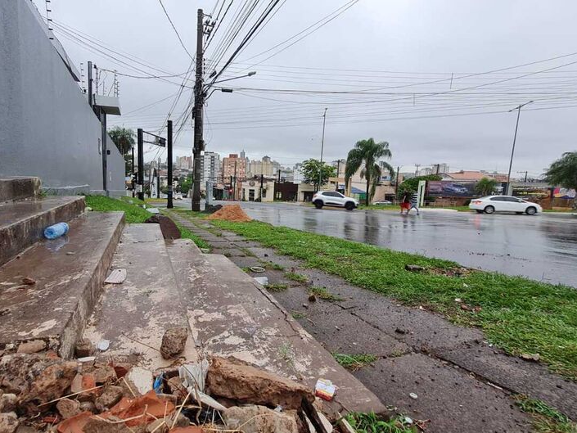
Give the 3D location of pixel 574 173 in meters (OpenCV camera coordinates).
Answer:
(24.46, -3.78, 30.51)

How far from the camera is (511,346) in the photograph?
2.20 m

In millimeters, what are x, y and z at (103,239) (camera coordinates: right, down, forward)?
(-1622, 199, 2564)

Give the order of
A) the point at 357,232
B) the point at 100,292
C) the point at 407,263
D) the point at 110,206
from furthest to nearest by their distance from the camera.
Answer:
1. the point at 357,232
2. the point at 110,206
3. the point at 407,263
4. the point at 100,292

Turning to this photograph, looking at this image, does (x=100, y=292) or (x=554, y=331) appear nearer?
(x=100, y=292)

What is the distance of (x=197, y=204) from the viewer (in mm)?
13501

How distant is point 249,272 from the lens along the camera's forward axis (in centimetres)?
368

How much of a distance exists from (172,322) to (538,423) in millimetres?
1699

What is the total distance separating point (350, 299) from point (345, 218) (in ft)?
34.5

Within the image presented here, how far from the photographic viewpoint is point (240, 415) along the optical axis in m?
0.94

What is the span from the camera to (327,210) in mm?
19289

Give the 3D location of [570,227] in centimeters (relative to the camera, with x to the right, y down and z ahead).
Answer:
(1021, 39, 1290)

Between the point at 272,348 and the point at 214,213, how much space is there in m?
10.2

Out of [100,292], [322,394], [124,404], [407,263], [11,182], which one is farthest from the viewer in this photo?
[407,263]

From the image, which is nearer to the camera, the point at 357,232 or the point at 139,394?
the point at 139,394

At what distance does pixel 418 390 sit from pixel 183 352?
1.17m

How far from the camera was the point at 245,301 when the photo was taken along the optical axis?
89.5 inches

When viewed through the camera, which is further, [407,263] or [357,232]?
[357,232]

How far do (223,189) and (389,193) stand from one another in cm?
2897

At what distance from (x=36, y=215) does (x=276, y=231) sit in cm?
556

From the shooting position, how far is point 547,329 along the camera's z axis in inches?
97.4

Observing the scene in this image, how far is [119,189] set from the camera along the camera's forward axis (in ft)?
64.7

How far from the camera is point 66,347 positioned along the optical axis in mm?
1114
